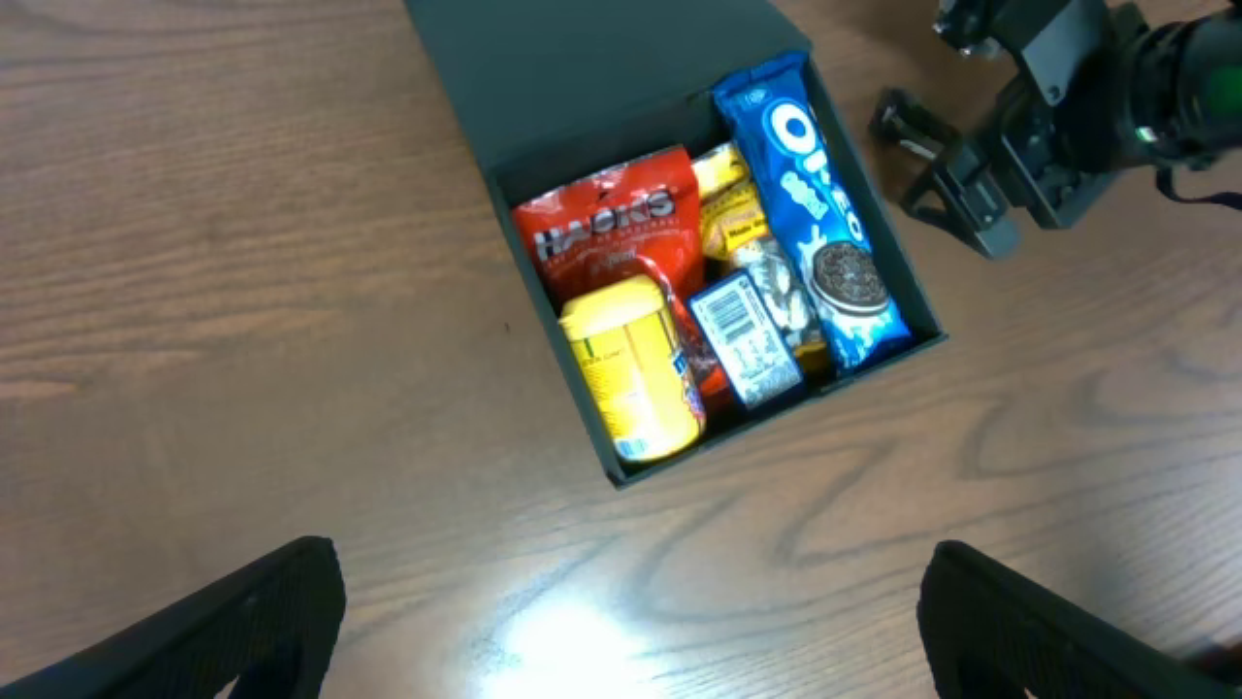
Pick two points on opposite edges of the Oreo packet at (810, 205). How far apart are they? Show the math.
Physical size ≈ 17.0 cm
Endpoints: (757, 69), (870, 358)
Size in pixels = √((870 - 757)² + (358 - 69)²) = 310 px
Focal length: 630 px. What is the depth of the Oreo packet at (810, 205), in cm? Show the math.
Depth = focal length · physical size / size in pixels = 630 · 17.0 / 310 = 34.5 cm
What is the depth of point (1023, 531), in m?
0.41
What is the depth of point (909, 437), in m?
0.41
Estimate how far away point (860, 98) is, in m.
0.44
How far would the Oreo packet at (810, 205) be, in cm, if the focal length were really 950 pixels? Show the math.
Depth = focal length · physical size / size in pixels = 950 · 17.0 / 310 = 52.1 cm
